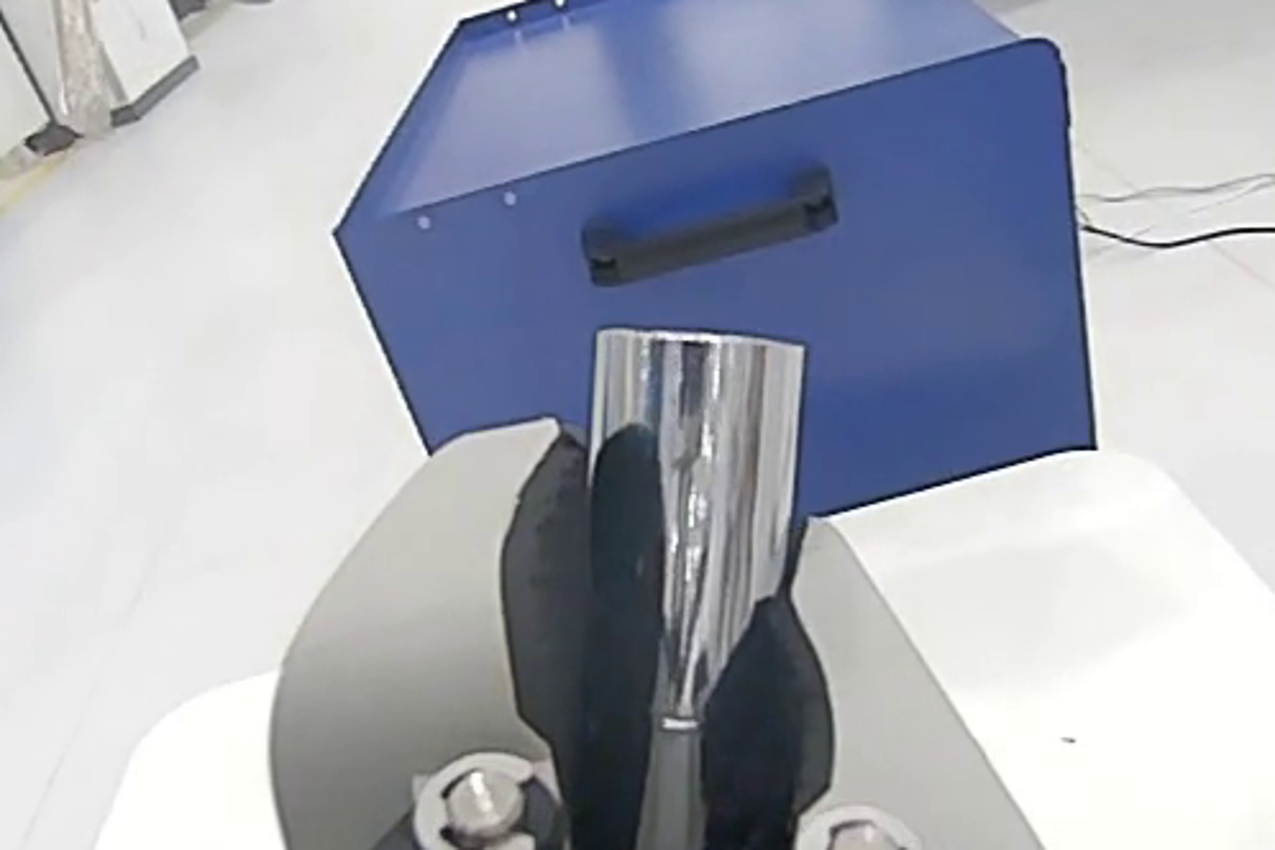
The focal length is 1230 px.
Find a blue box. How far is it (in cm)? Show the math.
Position in the image: (713, 200)
Opposite edges: (377, 342), (1067, 150)
Size in pixels = √((1067 - 377)² + (342 - 150)²) = 716 px
True size ≈ 40.2 cm
Distance = focal length · true size / size in pixels = 1230 · 40.2 / 716 = 69.1 cm
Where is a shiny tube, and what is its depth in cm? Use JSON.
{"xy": [700, 485], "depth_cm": 11.0}
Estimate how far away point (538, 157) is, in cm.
69.9
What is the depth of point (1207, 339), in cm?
193.4
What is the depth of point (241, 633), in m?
1.935
